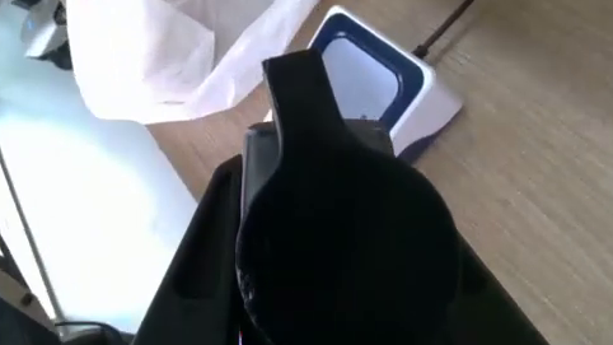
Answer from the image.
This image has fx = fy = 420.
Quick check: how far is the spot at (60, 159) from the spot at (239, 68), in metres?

1.929 m or so.

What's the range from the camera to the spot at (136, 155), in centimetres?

Maybe 163.6 cm.

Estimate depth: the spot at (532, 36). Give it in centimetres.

I'd say 28.4 cm.

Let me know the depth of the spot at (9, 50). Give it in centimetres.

About 231.3 cm.

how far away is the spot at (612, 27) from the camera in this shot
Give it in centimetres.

The depth is 26.3 cm.

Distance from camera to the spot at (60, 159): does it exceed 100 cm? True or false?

True.

